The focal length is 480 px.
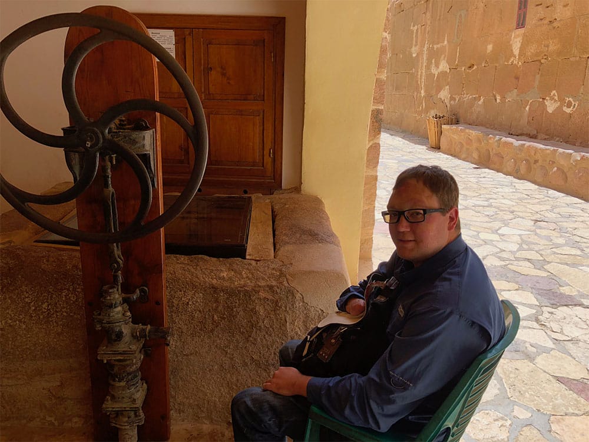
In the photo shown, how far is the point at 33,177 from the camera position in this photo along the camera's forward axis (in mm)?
3820

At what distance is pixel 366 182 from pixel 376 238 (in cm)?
91

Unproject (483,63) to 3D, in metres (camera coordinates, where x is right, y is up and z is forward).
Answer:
(4.38, 3.63, 11.11)

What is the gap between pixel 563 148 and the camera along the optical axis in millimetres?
7645

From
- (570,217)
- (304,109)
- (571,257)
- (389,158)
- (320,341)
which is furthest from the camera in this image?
(389,158)

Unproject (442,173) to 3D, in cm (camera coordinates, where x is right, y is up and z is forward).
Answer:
(46, 15, 148)

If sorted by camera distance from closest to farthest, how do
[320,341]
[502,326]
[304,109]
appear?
[502,326] < [320,341] < [304,109]

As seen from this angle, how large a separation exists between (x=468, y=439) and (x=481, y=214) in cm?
423

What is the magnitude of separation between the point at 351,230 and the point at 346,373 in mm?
2306

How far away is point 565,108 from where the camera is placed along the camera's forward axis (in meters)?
8.57

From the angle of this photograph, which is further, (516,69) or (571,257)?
(516,69)

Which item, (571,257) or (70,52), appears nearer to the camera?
(70,52)

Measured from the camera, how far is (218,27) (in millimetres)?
3582

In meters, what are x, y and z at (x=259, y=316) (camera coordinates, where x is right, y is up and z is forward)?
(-0.16, -0.43, 2.15)

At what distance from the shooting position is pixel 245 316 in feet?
7.06

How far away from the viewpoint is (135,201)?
1728 mm

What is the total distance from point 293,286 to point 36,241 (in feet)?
4.54

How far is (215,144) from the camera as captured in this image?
3.78m

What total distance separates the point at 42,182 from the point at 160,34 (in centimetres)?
150

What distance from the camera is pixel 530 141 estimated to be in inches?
335

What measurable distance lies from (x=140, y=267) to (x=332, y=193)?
6.76 ft

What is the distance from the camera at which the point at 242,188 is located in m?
3.84

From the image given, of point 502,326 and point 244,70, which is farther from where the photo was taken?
point 244,70
